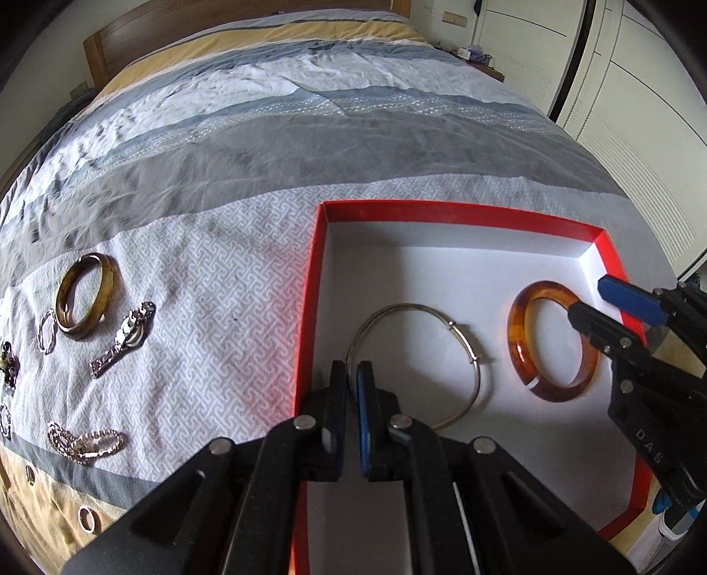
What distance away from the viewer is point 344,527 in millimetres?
93

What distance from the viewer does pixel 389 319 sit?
0.462 feet

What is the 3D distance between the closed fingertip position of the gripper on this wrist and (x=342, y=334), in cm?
1.8

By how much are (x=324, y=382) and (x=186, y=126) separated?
378 mm

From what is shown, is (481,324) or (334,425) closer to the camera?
(334,425)

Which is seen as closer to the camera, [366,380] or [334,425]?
[334,425]

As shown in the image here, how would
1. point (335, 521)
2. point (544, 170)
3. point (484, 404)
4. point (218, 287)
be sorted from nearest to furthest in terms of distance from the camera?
point (335, 521), point (484, 404), point (218, 287), point (544, 170)

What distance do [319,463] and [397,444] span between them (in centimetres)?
2.4

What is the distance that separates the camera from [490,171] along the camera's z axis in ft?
0.668

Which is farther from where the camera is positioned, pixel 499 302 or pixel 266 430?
pixel 499 302

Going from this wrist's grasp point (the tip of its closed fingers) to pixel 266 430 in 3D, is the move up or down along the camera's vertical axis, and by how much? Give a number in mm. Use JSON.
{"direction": "down", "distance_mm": 27}

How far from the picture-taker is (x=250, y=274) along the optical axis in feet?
0.492

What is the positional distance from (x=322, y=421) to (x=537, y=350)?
134 mm

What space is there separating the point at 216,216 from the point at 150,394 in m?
0.127

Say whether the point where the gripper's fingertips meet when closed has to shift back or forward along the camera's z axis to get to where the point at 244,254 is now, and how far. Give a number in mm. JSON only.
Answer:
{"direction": "forward", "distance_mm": 26}

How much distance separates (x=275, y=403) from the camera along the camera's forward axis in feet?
0.390

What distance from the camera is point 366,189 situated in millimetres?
181

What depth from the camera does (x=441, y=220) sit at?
138mm

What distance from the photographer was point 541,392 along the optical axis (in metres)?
0.117

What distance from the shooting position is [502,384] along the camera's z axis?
0.126 meters

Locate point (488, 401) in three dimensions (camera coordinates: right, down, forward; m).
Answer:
(0.073, 0.055, 0.122)

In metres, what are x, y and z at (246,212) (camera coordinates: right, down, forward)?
(-0.072, -0.059, 0.172)

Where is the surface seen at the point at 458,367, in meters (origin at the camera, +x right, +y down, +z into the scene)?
(0.056, 0.036, 0.130)

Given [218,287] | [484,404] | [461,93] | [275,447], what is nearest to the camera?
[275,447]

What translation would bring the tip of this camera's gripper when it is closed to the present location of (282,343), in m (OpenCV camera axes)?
(-0.034, -0.012, 0.002)

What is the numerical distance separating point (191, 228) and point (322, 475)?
6.97 inches

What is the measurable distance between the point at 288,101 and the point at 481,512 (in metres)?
0.406
